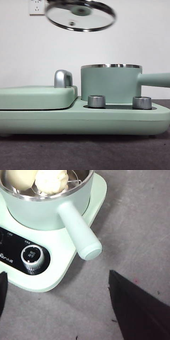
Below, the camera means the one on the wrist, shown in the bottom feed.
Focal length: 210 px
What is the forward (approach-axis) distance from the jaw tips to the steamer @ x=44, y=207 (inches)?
7.1 inches ahead.
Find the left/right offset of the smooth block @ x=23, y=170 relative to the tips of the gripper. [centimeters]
Probably 5.4 centimeters left.
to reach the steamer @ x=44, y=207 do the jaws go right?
no
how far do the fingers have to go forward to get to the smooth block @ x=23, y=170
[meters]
0.242 meters along the approach axis.
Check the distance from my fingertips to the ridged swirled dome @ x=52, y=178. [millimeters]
About 234 millimeters straight-line.
